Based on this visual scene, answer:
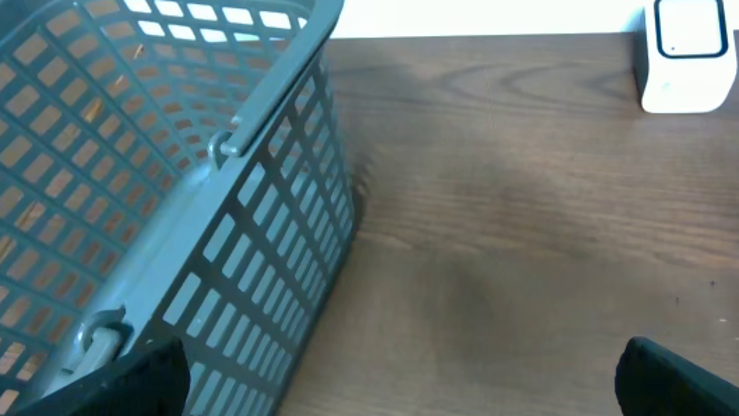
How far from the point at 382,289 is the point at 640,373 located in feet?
1.279

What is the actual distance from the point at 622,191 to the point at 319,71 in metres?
0.355

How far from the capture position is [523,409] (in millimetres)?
385

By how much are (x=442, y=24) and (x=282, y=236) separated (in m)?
0.462

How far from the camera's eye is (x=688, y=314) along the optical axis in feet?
1.291

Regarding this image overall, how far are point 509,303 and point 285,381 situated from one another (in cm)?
22.2

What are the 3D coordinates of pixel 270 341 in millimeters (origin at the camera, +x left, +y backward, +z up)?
(74, -350, -101)

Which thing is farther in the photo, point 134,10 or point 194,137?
point 194,137

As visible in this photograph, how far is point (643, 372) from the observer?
85 millimetres

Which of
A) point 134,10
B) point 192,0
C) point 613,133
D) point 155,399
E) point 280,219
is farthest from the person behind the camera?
point 613,133

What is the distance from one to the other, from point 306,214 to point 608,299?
294 mm

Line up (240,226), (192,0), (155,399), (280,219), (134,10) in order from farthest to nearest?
(134,10) → (192,0) → (280,219) → (240,226) → (155,399)

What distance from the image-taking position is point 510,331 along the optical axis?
421 mm

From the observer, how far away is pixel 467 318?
1.430 feet

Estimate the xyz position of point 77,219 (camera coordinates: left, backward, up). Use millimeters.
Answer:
(280, -453, -11)

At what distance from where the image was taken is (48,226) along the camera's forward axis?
1.497 ft

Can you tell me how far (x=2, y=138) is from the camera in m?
0.386

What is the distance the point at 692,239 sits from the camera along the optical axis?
42.8 cm

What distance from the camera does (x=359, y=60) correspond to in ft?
2.181

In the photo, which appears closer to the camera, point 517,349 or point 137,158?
point 517,349

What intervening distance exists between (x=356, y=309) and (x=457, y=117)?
0.272m

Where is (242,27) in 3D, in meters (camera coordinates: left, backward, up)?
(0.101, -0.367, 0.145)

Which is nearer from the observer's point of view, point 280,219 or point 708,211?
point 280,219
